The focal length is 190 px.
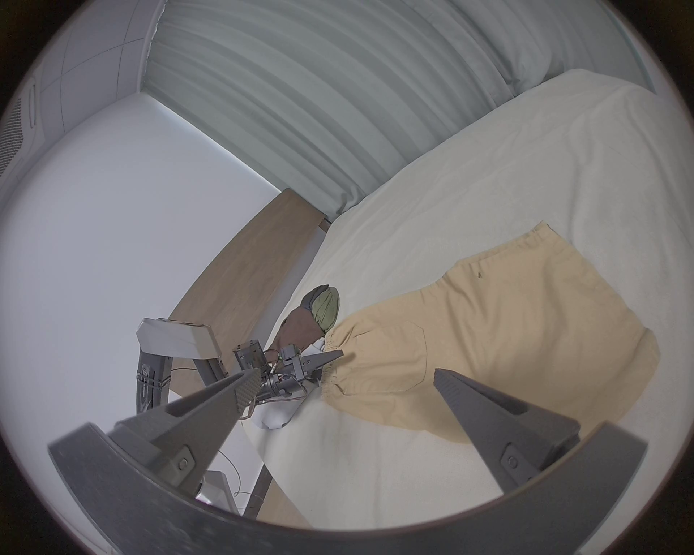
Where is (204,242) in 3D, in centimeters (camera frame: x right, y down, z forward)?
(-84.2, -21.0, 94.4)

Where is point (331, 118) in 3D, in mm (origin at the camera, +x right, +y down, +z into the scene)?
(-87, -940, 898)

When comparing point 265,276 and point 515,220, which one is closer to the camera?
point 515,220

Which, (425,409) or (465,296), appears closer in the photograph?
(425,409)

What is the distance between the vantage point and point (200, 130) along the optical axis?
1.042 metres

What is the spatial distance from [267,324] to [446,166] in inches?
44.39

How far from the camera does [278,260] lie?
3.761 ft

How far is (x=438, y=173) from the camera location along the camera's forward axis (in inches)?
24.23

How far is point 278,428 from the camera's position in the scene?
1.307 feet

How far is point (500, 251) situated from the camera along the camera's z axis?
237 millimetres

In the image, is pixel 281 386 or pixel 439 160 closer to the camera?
pixel 281 386

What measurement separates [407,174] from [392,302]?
2.856 feet

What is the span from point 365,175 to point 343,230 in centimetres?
44.3

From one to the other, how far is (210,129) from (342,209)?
1267 mm

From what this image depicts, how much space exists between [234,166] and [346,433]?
5.618 feet

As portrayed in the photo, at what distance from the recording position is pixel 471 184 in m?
0.413

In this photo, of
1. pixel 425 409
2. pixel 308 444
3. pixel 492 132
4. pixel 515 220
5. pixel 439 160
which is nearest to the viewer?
pixel 425 409

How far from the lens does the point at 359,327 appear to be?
1.169ft

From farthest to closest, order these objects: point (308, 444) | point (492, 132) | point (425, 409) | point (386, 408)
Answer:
point (492, 132), point (308, 444), point (386, 408), point (425, 409)

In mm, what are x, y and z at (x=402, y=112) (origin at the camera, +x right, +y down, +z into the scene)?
(307, -893, 785)

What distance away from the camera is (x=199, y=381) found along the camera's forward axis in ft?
2.177

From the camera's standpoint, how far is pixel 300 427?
1.152ft

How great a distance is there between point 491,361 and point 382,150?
120.1cm
